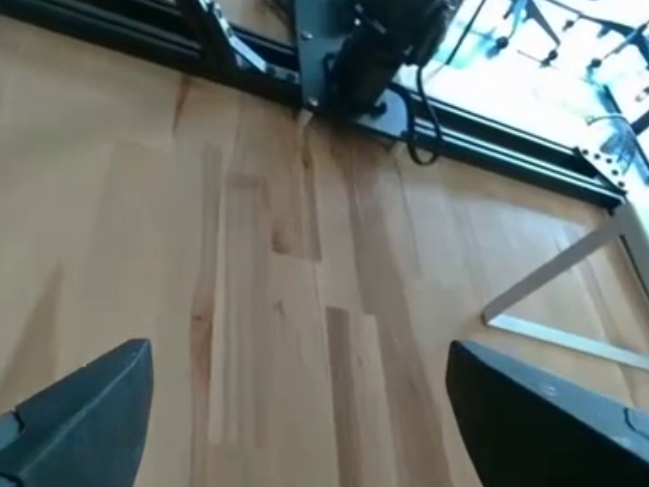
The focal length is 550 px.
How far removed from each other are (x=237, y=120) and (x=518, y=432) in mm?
454

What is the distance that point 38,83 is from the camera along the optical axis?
1.379 ft

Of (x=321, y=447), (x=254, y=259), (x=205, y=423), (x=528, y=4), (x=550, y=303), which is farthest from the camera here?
(x=528, y=4)

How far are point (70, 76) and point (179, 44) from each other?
0.11 m

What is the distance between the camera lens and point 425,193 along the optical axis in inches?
22.45

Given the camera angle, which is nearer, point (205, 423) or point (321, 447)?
point (205, 423)

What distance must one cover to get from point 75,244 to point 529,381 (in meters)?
0.33

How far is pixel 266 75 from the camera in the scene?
52.2 centimetres

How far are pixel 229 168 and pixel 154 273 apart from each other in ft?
0.43

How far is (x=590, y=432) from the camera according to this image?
0.235ft

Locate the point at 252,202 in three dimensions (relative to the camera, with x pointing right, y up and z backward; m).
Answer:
(-0.060, 0.034, -0.452)

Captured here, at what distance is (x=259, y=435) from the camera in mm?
339

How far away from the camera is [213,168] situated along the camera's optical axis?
1.493ft

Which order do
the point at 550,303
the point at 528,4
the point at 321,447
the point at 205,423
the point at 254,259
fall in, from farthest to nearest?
the point at 528,4 > the point at 550,303 > the point at 254,259 > the point at 321,447 > the point at 205,423

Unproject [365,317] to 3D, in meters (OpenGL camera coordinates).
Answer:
(0.031, -0.058, -0.438)

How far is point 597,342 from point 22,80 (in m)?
0.56

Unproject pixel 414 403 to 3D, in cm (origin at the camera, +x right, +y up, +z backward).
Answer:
(6.6, -11.8, -41.1)

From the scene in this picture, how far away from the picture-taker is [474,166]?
25.27 inches

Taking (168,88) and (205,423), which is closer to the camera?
(205,423)

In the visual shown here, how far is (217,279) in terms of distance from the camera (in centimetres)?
39.2

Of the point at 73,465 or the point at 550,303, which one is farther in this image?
the point at 550,303

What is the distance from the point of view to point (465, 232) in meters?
0.56

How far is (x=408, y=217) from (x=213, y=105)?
0.686 feet
